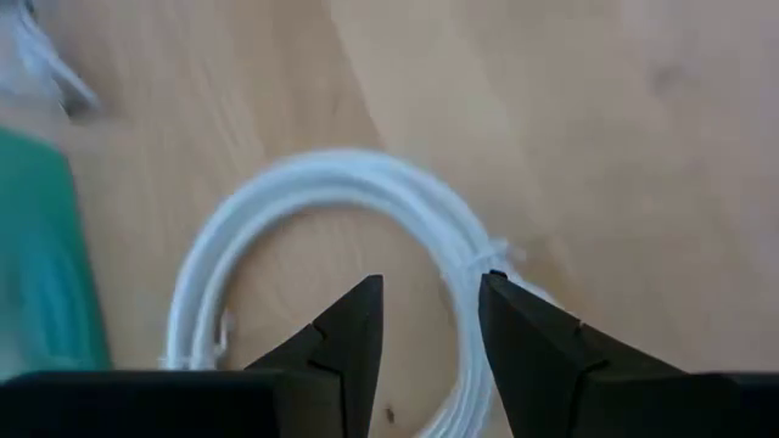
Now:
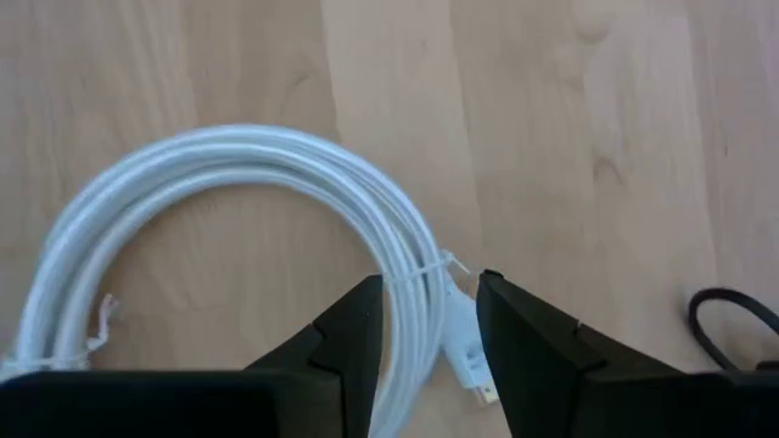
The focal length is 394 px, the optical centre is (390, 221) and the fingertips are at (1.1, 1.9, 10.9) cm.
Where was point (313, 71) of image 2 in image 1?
[348, 92]
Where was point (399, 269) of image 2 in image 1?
[453, 262]
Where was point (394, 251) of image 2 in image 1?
[446, 243]
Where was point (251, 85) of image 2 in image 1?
[301, 117]
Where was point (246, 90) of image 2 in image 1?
[298, 118]
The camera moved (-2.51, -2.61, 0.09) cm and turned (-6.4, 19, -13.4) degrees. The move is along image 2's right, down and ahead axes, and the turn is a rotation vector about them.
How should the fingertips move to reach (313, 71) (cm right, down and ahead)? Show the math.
Same point in image 1: (348, 92)
Lens distortion: small
Without the rotation = (348, 92) rotated by (6.4, -19, 13.4) degrees = (244, 4)
Parallax in x = 244 − 313 = -69 px
Pixels from centre = 244 − 390 = -146 px
Depth = (focal length × move right − pixels from centre × move ahead) / parallax = (394 × (-2.51) − (-146) × 0.09) / (-69) = (-988.94 − (-13.14)) / (-69) = -975.8 / (-69) = 14.1 cm
Right of the camera = (x − centre x) × depth / focal length = (313 − 390) × 14.1 / 394 = -2.8 cm
Down from the camera = (y − centre y) × depth / focal length = (71 − 221) × 14.1 / 394 = -5.4 cm
Offset = (right, down, depth) − fingertips = (-2.8, -5.4, 14.1) − (1.1, 1.9, 10.9) = (-3.9, -7.3, 3.2) cm
Would closing now pinch that exact spot? no
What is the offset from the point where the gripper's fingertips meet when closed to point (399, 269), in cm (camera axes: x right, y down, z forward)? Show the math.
Same point in image 1: (453, 262)
Lens distortion: small
Without the rotation = (453, 262) rotated by (6.4, -19, 13.4) degrees = (316, 216)
Parallax in x = 316 − 399 = -83 px
Pixels from centre = 316 − 390 = -74 px
Depth = (focal length × move right − pixels from centre × move ahead) / parallax = (394 × (-2.51) − (-74) × 0.09) / (-83) = (-988.94 − (-6.66)) / (-83) = -982.28 / (-83) = 11.8 cm
Right of the camera = (x − centre x) × depth / focal length = (399 − 390) × 11.8 / 394 = 0.3 cm
Down from the camera = (y − centre y) × depth / focal length = (269 − 221) × 11.8 / 394 = 1.4 cm
Offset = (right, down, depth) − fingertips = (0.3, 1.4, 11.8) − (1.1, 1.9, 10.9) = (-0.8, -0.5, 0.9) cm
Would closing now pinch that exact spot? maybe
